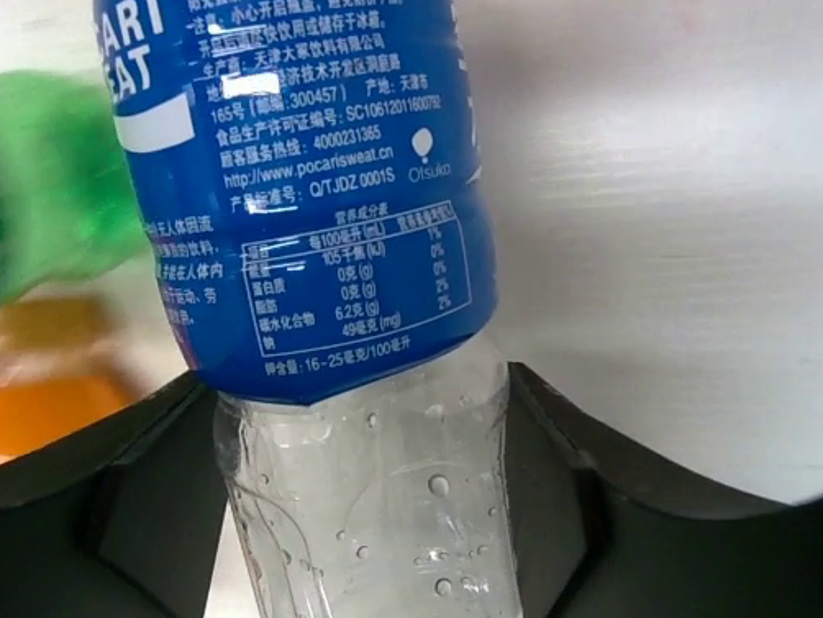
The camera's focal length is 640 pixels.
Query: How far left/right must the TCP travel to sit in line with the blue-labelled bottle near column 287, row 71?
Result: 1.0 centimetres left.
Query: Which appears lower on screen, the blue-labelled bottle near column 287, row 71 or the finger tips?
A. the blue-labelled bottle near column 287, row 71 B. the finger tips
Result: B. the finger tips
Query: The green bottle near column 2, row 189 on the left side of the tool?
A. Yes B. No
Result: A. Yes
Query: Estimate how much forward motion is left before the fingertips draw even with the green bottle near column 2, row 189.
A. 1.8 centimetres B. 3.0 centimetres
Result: B. 3.0 centimetres
